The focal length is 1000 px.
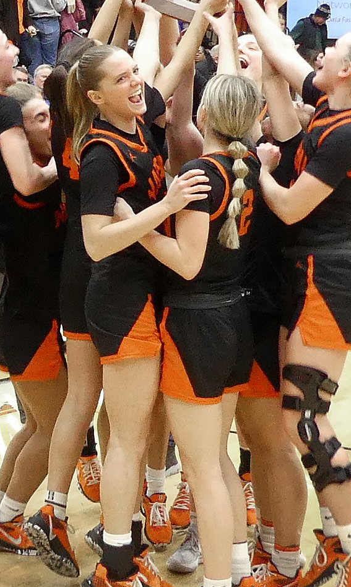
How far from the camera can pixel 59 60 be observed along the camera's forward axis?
10.7 ft

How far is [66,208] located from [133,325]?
0.58 metres

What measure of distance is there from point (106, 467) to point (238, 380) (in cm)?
47

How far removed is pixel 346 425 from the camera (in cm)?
505

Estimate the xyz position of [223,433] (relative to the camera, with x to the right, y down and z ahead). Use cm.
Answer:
(14, 42, 299)

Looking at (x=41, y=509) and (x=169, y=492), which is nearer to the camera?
(x=41, y=509)

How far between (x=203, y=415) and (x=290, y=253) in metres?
0.57

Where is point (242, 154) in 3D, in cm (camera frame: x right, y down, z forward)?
(19, -40, 284)

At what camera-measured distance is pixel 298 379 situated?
294 cm

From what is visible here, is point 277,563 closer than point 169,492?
Yes

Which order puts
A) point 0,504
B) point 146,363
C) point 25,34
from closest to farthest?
point 146,363
point 0,504
point 25,34

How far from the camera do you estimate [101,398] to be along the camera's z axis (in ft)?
17.4

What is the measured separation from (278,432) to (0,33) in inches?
65.0

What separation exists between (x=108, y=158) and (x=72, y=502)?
176 centimetres

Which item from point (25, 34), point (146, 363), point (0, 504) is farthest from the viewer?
point (25, 34)

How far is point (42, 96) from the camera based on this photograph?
3.56 metres

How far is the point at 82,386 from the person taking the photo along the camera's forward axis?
3.29 m

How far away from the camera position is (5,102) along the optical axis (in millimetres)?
3288

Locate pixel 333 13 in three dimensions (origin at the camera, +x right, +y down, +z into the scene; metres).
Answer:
(2.45, -4.32, 15.22)

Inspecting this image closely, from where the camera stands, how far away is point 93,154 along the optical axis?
2.85m

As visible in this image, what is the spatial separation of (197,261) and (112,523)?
83 cm

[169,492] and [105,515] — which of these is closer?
[105,515]

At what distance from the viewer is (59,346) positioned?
11.4ft
